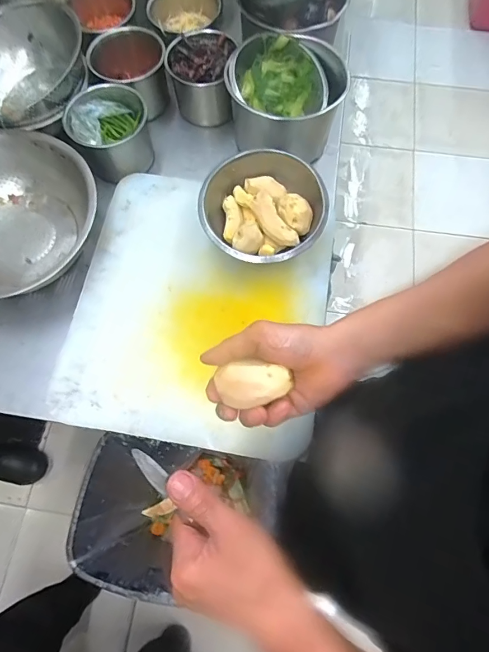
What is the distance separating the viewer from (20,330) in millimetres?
578

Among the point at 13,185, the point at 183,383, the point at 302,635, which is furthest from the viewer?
the point at 13,185

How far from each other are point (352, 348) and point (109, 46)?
0.68 meters

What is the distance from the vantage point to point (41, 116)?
1.975 feet

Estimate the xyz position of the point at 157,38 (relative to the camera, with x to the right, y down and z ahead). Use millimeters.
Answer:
(-141, -464, 641)

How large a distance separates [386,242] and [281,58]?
3.392ft

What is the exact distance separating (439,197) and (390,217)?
8.31 inches

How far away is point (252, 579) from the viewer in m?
0.27

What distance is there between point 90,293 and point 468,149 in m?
1.70

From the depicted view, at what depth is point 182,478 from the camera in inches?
11.02

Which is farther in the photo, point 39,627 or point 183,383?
point 39,627

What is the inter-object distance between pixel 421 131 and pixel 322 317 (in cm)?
149.9

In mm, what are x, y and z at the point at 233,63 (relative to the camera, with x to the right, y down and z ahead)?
(-16, -377, 570)

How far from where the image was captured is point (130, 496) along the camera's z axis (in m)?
0.90

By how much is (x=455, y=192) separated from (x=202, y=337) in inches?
58.90

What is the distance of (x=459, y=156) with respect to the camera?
1.60 metres

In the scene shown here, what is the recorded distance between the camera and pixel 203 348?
53.4cm

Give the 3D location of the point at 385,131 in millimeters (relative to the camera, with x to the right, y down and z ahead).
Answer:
(586, -809, 1646)

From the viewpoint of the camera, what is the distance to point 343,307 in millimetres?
1421

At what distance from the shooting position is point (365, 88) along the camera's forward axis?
5.598ft

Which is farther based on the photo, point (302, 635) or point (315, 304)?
point (315, 304)

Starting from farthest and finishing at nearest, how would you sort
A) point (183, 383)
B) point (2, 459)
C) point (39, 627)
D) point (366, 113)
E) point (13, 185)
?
1. point (366, 113)
2. point (2, 459)
3. point (39, 627)
4. point (13, 185)
5. point (183, 383)

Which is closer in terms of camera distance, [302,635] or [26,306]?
[302,635]
